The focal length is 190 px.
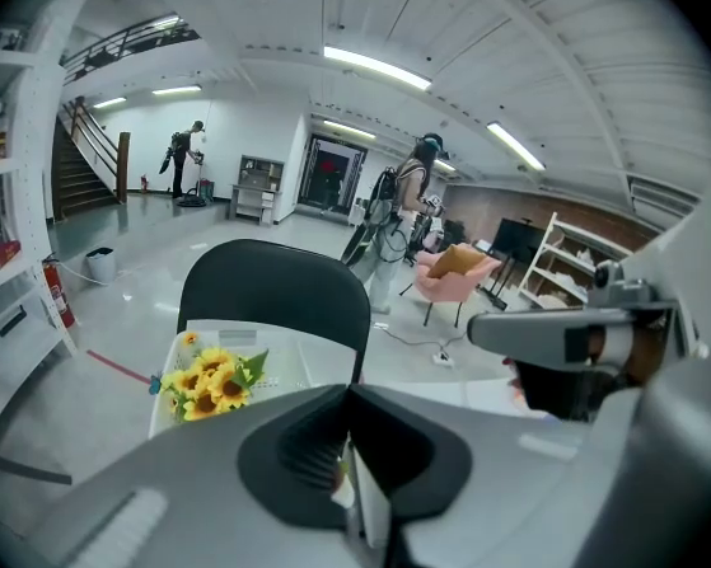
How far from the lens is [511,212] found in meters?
3.623

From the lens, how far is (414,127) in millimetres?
3451

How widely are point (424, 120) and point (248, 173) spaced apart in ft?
11.670

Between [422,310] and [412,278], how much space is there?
1.013 m

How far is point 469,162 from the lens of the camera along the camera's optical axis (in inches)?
162.18

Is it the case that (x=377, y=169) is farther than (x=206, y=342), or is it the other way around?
(x=377, y=169)

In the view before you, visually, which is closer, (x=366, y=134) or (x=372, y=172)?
(x=366, y=134)

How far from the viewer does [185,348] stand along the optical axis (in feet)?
0.923

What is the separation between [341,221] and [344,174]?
1.509m

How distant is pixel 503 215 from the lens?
385.9 cm

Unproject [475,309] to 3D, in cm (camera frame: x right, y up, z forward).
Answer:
(189.4, -39.3, 277.5)

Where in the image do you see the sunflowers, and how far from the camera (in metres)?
(213,385), 0.252 metres

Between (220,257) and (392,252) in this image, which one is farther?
(392,252)

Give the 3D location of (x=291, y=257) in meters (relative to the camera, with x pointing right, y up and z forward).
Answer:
(-0.139, 0.059, 0.404)

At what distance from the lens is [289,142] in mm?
3085

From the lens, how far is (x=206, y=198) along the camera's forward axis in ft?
9.736

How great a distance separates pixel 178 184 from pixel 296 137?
8.146ft

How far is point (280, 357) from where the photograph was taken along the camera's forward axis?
417 mm
